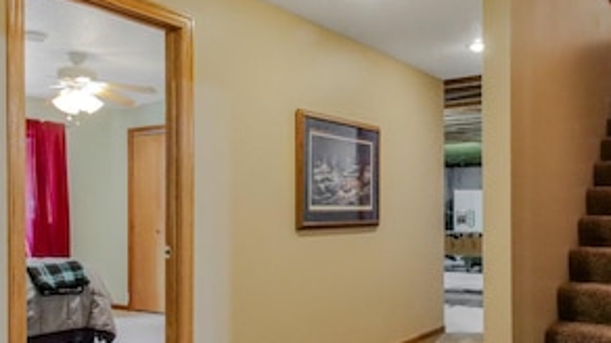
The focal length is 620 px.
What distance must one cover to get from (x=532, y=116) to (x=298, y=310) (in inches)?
72.0

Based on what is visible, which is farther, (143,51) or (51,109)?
(51,109)

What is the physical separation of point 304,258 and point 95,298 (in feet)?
6.92

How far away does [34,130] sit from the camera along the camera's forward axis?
275 inches

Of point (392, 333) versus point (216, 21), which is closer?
point (216, 21)

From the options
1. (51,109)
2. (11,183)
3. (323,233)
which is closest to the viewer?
(11,183)

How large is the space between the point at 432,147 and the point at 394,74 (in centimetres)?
85

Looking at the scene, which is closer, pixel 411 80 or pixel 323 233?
pixel 323 233

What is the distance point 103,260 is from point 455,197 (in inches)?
351

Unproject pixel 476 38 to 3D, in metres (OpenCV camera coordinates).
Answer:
(1.17, -0.90, 4.34)

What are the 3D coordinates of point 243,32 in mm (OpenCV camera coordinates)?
(-344, -767, 3549)

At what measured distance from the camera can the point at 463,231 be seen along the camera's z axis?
13808 mm

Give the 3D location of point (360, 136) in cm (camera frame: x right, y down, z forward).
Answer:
(40, -24, 449)

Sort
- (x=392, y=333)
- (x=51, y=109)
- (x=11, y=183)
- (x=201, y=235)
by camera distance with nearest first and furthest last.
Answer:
(x=11, y=183)
(x=201, y=235)
(x=392, y=333)
(x=51, y=109)

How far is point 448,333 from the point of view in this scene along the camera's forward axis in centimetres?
552

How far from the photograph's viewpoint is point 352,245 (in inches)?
173

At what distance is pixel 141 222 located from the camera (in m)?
7.15

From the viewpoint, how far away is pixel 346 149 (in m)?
4.31

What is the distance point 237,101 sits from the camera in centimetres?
349

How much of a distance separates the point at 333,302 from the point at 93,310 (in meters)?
2.12

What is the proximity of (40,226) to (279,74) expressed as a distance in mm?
4417

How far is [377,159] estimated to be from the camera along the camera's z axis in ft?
15.4

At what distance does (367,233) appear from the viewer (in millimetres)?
4568
